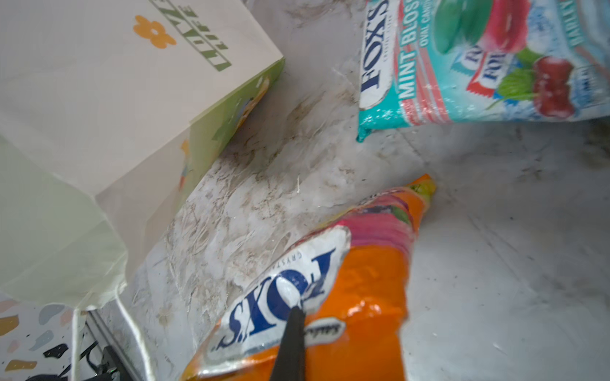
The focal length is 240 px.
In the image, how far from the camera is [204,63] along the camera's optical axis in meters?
0.182

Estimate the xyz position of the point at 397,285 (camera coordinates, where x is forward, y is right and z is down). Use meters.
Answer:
(0.083, 0.031, 0.029)

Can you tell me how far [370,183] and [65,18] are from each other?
213 mm

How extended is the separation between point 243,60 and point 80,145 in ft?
0.523

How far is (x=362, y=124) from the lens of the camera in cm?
18.4

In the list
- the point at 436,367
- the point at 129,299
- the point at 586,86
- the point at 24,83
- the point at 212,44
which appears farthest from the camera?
the point at 129,299

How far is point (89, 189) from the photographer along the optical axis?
0.097 metres

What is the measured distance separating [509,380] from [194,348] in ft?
1.119

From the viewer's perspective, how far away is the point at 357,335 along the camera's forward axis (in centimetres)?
7.3

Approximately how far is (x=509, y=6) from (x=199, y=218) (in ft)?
1.287

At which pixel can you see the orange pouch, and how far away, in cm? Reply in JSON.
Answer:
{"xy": [369, 294], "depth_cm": 7.9}

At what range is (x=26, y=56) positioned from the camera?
104 mm

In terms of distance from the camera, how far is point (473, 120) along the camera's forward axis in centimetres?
14.9

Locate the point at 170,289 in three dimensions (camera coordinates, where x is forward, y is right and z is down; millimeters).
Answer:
(400, -218, 148)

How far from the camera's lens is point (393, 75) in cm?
16.7

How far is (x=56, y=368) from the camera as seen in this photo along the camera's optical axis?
0.626 metres

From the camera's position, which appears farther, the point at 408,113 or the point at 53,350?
the point at 53,350

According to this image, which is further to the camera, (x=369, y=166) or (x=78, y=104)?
(x=369, y=166)
